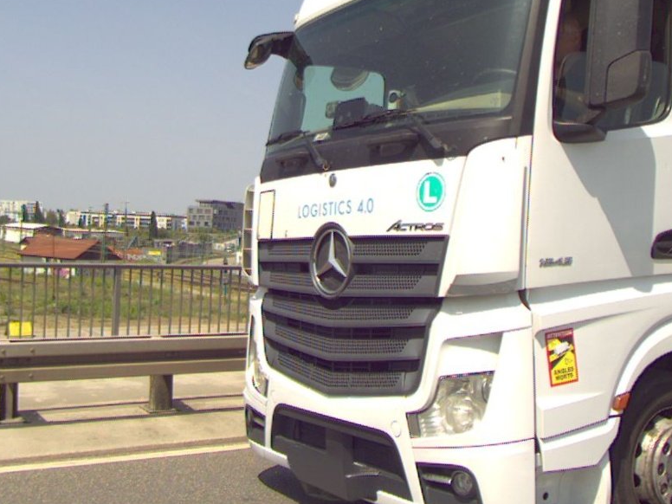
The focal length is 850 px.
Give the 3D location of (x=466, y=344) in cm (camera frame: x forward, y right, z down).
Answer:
(491, 73, 50)

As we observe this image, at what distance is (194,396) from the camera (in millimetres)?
7444

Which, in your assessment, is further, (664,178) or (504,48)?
(504,48)

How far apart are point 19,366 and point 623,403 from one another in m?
4.35

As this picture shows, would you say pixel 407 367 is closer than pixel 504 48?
Yes

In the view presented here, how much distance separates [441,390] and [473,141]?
1.36 meters

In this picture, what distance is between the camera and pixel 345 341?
5.79m

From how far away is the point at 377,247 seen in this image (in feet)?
18.6

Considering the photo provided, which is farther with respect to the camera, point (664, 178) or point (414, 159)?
point (414, 159)

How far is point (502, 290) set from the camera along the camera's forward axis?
4633 mm

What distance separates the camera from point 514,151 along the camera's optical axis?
14.9ft

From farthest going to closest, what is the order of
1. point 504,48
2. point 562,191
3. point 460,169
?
point 504,48 > point 460,169 > point 562,191

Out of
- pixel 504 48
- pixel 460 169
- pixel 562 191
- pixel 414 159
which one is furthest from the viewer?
pixel 504 48

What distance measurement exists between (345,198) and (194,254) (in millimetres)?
4996

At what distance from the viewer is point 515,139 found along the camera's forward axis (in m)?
4.62

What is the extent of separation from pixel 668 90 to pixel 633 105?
17 centimetres

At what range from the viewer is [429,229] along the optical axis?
5068 mm

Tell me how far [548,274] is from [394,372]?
4.35 feet

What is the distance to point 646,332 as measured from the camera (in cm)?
448

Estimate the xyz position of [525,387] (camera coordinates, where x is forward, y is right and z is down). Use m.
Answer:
(4.59, 0.98, 0.68)

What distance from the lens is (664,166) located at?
15.0ft

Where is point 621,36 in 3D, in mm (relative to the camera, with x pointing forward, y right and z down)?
(4317, 1384, -1011)

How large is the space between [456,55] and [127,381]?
3.94 meters
